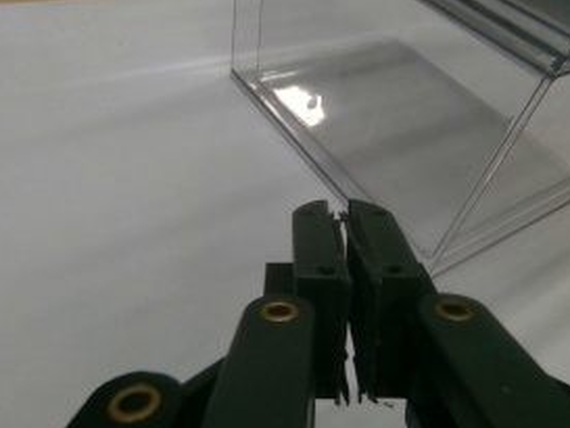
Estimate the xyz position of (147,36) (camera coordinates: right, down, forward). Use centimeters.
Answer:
(-9.8, -12.6, 32.2)

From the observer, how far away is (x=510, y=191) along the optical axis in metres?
0.258

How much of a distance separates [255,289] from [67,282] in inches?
3.02

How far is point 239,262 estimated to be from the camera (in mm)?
204

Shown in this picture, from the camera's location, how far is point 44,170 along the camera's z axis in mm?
224

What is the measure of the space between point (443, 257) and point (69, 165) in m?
0.190

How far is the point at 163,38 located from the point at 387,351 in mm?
305

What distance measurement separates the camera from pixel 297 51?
239 millimetres

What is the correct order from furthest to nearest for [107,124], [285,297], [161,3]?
[161,3], [107,124], [285,297]

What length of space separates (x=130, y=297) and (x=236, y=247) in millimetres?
51

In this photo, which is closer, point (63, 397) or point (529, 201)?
point (63, 397)

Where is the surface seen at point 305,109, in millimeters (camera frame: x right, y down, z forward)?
(12, -59, 258)

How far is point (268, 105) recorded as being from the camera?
0.275 metres

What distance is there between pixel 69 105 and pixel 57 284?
0.403ft

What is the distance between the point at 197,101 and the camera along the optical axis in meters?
0.279

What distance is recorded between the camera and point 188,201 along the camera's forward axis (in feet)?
0.734

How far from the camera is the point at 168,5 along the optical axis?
1.180ft

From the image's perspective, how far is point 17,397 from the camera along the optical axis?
0.503ft

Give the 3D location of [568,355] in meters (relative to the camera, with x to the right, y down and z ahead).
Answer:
(0.123, 0.062, 0.194)

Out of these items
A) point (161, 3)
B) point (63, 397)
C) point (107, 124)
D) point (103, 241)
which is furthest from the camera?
point (161, 3)

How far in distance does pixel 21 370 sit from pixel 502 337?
0.161m

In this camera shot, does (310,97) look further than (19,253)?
Yes
